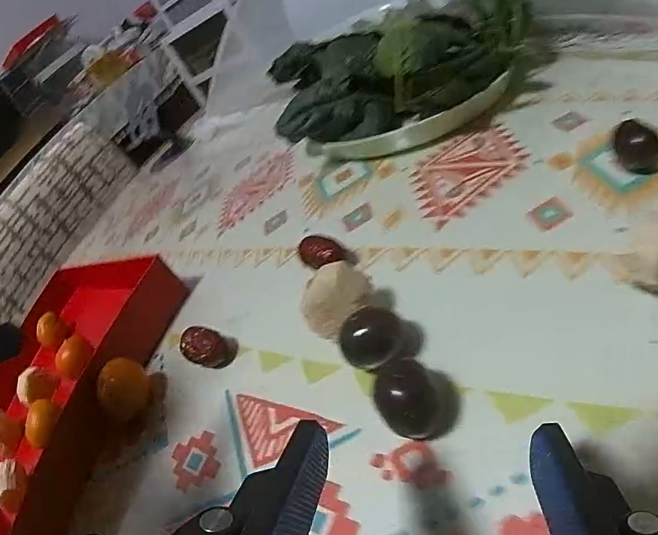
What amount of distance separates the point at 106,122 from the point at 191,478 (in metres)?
1.522

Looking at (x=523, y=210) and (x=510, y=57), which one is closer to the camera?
(x=523, y=210)

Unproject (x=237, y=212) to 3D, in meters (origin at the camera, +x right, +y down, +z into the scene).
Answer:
(-0.074, -0.044, 0.363)

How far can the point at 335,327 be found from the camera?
0.199 metres

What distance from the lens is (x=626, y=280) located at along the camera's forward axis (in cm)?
15.5

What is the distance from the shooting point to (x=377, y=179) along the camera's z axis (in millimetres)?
294

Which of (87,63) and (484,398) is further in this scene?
(87,63)

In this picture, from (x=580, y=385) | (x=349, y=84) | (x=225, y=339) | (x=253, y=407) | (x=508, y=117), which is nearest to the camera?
(x=580, y=385)

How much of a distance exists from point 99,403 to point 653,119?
0.364 meters

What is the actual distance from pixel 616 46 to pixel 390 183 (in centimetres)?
20.9

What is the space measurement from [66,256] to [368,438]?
0.783 meters

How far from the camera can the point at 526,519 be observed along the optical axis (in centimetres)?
11.7

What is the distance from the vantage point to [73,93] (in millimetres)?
1425

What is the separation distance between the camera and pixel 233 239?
33.4cm

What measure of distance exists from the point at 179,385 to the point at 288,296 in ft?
0.267

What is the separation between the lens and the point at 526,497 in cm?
12.2

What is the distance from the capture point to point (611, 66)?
0.270m

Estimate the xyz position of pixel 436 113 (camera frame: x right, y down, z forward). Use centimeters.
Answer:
(6.5, -9.9, 27.8)

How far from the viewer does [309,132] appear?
308 millimetres

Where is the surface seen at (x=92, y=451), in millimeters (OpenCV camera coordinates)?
(-153, 106, 243)

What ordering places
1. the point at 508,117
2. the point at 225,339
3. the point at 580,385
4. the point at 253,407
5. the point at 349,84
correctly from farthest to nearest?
the point at 349,84 > the point at 508,117 > the point at 225,339 > the point at 253,407 > the point at 580,385

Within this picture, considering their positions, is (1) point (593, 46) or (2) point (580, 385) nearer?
(2) point (580, 385)

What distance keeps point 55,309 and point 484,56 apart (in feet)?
1.503
